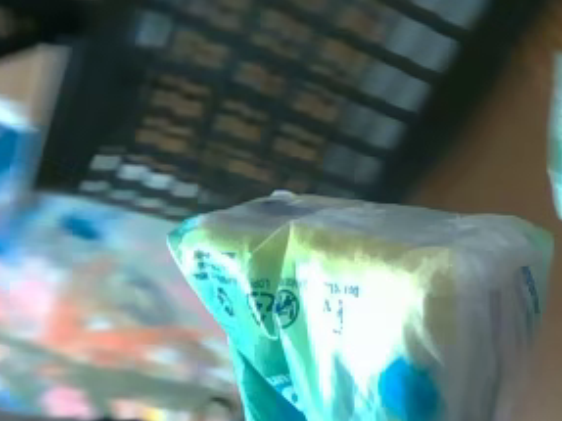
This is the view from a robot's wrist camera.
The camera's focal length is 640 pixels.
Input: How far apart are the point at [159, 175] and the point at [406, 196] in real space, point to point, in cm?
Output: ~19.8 cm
Input: How far apart are the point at [494, 24] and the point at [557, 277] in real space, point to point, in cm?
Output: ~21.5 cm
Input: How far apart are the point at [120, 163] and the point at [120, 224] in real space, point to point, in cm?
Output: ~58.7 cm
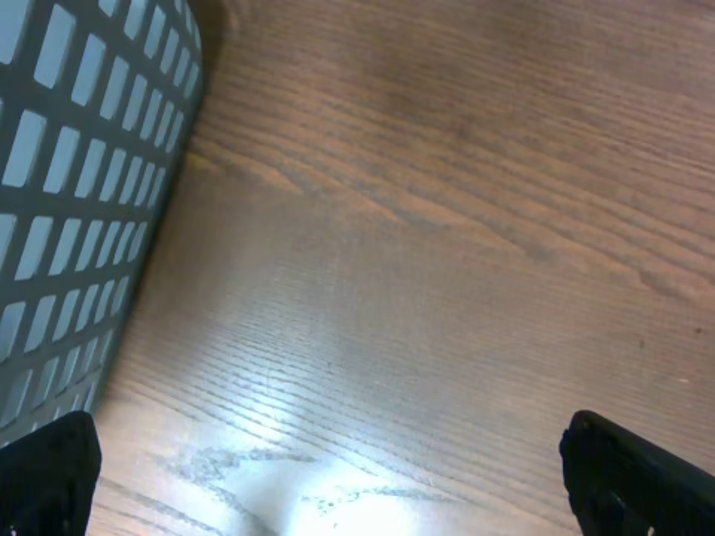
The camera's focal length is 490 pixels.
Input: How far apart are the point at [140, 78] and the point at [46, 374] in real space, point to point, in cm?
Output: ~15.4 cm
Input: How far apart are the point at [119, 353] and the point at [318, 429] in real space, point to point, in cm?
Output: ~16.0 cm
Input: How far apart are the point at [60, 192] and the point at [128, 54] in real space, point to point, in cm?
Output: ~6.9 cm
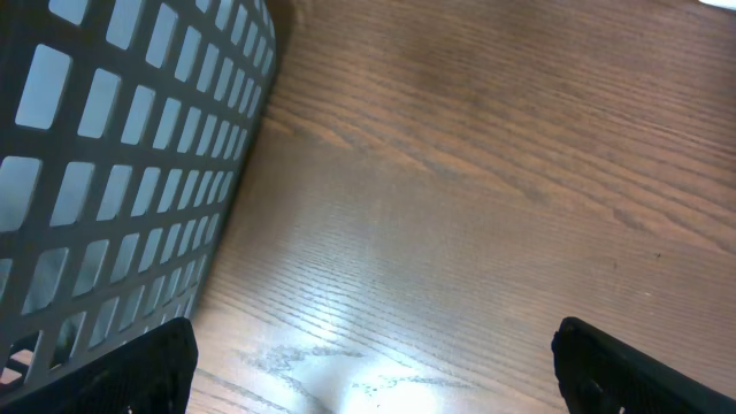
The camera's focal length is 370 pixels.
Input: How far apart are the point at [354, 132] and the point at [228, 269] in real space, point to point, in cm?
Output: ~18.0 cm
Input: How far apart are the point at [466, 204] and the point at [313, 376] in real space, point to point, in cm?
Output: ~22.1 cm
Input: How far apart are the point at [544, 30] and the point at [545, 367] in real space, point to point, in cm?
Output: ~30.7 cm
